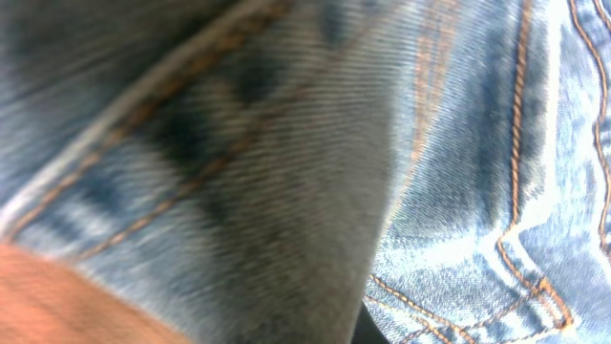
To line the gripper up with the denim @ (196, 177), it needs to move 2.7 cm left.
In this camera frame, the fingers aim at the denim @ (196, 177) once they move up.
